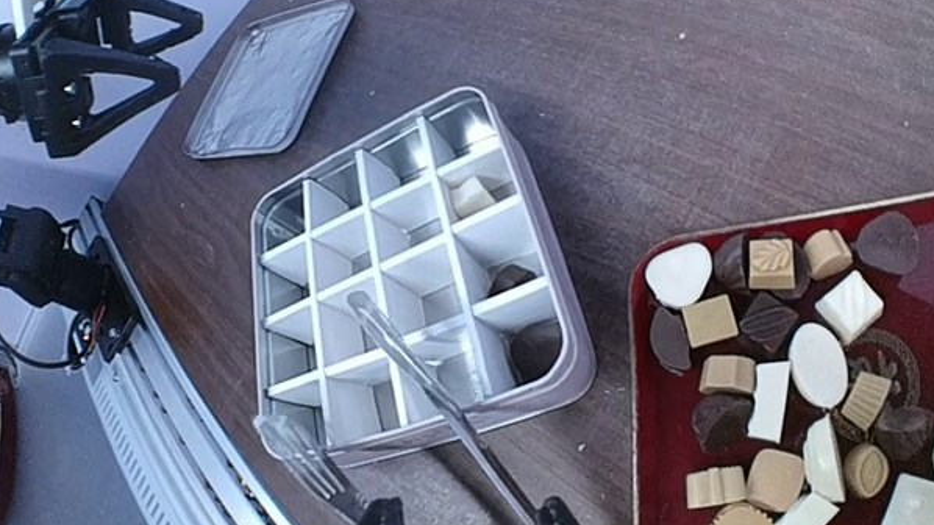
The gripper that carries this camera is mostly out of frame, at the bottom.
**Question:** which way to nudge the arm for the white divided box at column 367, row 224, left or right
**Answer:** left

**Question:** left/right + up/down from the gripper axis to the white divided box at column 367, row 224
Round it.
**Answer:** 5 centimeters to the left and 3 centimeters down

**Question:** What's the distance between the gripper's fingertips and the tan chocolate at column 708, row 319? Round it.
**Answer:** 18 centimeters

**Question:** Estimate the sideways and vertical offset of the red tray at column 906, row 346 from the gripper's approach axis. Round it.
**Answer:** 22 centimeters to the right and 4 centimeters down

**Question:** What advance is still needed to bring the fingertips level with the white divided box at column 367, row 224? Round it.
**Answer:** 22 centimeters

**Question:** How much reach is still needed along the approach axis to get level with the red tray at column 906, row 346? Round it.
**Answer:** 9 centimeters

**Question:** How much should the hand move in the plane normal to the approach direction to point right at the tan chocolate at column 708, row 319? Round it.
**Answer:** 12 centimeters to the right and 4 centimeters down

